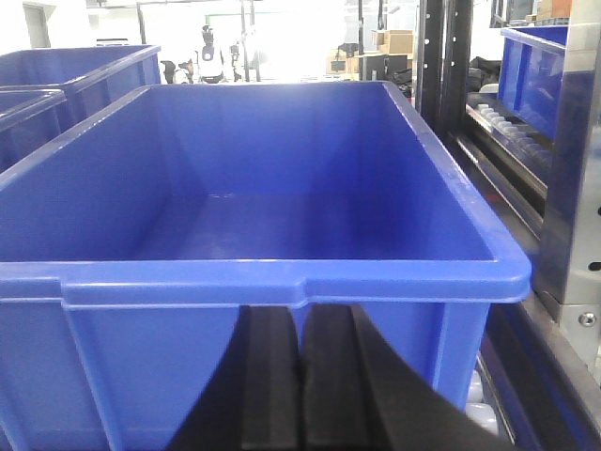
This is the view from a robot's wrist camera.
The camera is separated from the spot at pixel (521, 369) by 0.407 m.
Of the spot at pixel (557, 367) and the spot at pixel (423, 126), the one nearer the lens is the spot at pixel (557, 367).
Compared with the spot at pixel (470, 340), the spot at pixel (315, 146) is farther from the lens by 0.420 m.
